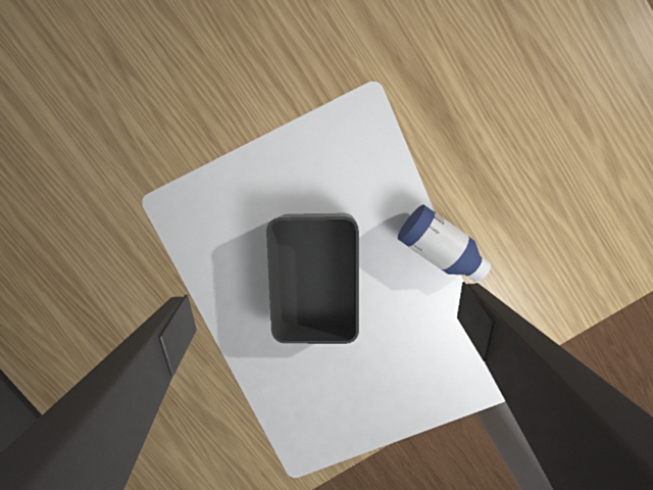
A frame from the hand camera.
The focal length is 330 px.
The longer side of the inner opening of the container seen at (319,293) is 0.149 m.
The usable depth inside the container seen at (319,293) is 0.050 m.
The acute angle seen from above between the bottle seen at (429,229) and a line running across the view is 35 deg.
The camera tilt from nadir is 10 deg.
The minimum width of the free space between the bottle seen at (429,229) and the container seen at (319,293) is 0.049 m.
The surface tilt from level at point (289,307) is 0 deg.
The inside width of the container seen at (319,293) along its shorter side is 0.101 m.
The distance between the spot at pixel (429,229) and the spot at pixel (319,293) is 0.167 m.
